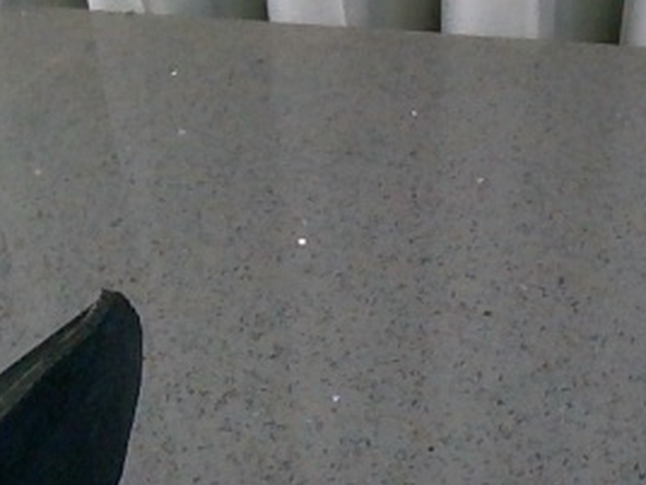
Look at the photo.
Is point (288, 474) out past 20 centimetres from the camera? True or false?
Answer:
true
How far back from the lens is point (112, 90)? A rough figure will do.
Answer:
around 66 centimetres
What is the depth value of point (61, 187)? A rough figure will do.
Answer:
around 57 centimetres
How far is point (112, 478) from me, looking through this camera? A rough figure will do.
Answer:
around 10 centimetres
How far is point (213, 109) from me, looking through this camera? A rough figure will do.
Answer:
around 63 centimetres
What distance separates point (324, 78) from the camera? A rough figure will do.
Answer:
around 66 centimetres
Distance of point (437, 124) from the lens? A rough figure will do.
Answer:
around 61 centimetres
